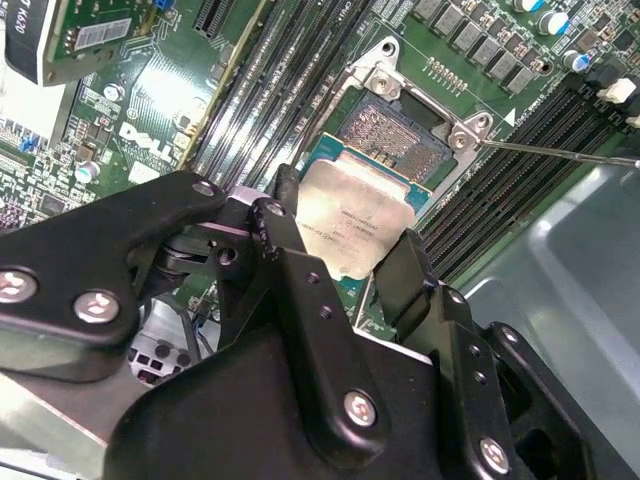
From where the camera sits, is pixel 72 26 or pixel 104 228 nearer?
pixel 104 228

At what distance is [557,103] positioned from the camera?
0.582ft

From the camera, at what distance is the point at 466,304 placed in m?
0.121

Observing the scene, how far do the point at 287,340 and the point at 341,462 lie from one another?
0.024m

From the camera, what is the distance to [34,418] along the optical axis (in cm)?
5.5

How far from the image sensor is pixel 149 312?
27.0 centimetres

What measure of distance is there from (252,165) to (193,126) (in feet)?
0.109

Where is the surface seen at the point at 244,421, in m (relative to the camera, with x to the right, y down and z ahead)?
(-0.011, 0.027, 0.059)

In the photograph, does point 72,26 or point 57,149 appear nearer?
point 72,26

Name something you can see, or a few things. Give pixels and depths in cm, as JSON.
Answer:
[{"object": "cpu", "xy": [355, 226], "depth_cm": 14.6}, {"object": "open socket", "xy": [396, 134], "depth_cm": 18.6}]

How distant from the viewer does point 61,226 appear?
0.070m

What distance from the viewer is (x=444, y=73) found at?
0.174m

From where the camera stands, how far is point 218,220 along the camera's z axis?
10.7cm

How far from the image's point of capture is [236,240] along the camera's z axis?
105 millimetres

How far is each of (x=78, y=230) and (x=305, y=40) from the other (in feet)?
0.432

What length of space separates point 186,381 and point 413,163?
161mm

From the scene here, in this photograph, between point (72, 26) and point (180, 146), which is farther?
point (180, 146)

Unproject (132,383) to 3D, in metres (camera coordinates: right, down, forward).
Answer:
(-0.029, 0.023, 0.062)
